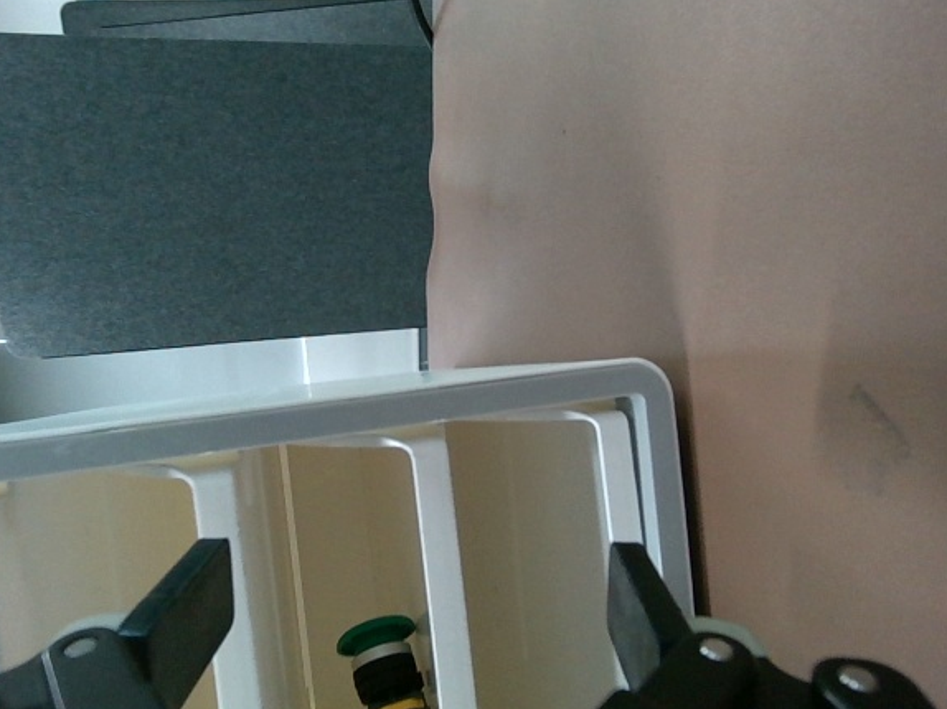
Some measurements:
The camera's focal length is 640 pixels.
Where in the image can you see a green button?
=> (378, 647)
